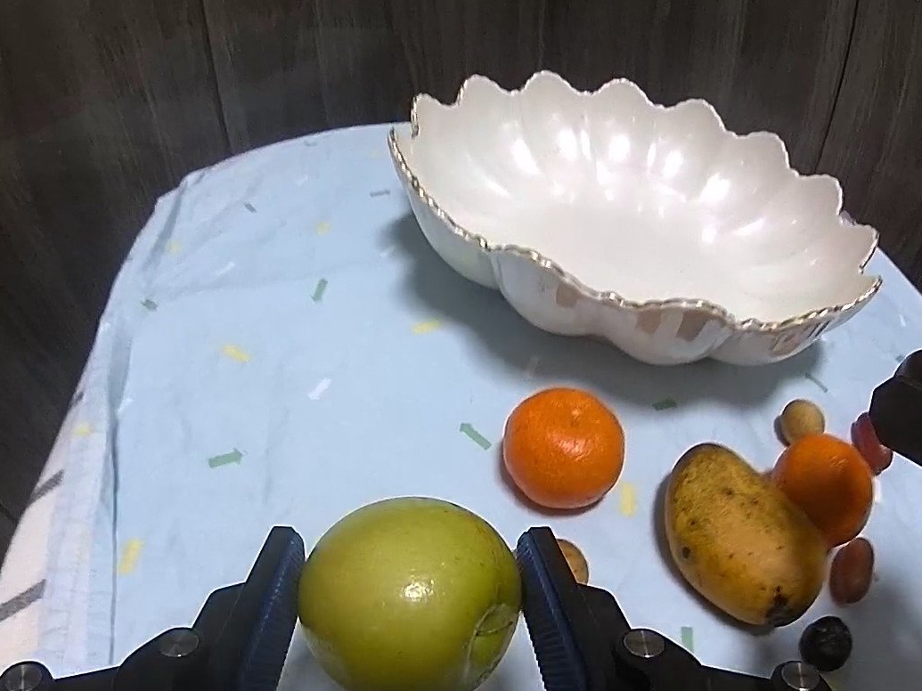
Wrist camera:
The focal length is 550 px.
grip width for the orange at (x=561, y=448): 4.4 cm
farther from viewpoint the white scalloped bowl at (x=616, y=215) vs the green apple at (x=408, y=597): The white scalloped bowl
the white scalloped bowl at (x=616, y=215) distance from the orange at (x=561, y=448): 22.3 cm
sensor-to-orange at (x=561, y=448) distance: 18.0 cm
